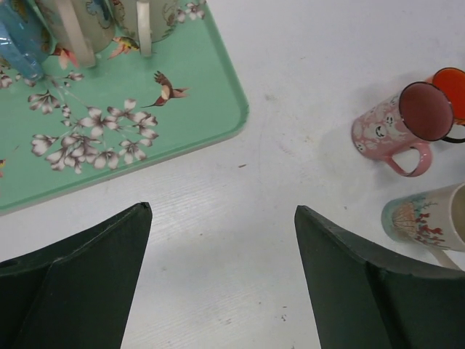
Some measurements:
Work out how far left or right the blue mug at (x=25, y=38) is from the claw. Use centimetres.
27.6 centimetres to the left
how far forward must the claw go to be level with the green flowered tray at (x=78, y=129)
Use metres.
0.235 metres
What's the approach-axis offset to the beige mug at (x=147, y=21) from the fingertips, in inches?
12.3 inches
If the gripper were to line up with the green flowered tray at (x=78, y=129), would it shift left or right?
left
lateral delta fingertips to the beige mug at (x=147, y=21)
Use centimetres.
10.9 centimetres to the left
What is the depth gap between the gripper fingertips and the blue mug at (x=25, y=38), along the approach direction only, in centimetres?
29.9 centimetres
